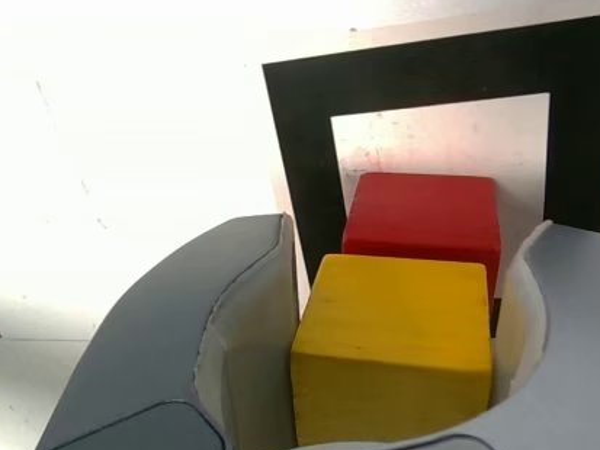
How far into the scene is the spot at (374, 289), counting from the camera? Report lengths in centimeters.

approximately 12.9 cm

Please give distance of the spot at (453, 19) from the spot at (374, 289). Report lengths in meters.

approximately 0.078 m

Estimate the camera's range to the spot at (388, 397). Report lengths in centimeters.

approximately 11.4 cm

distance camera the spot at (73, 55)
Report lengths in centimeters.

approximately 18.5 cm

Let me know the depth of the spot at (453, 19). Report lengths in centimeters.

approximately 15.6 cm

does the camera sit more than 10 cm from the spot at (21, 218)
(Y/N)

Y

